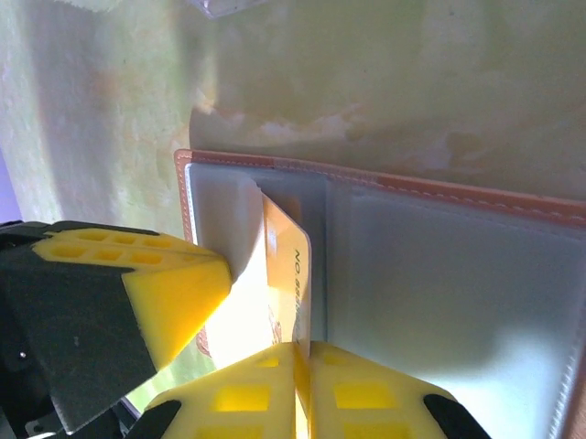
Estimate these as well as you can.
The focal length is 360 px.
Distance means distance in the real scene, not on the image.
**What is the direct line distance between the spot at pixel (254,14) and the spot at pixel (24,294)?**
10.7 cm

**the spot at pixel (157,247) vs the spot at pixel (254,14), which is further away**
the spot at pixel (157,247)

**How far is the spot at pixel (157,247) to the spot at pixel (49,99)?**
22.3 cm

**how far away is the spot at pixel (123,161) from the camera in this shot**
20.9 cm

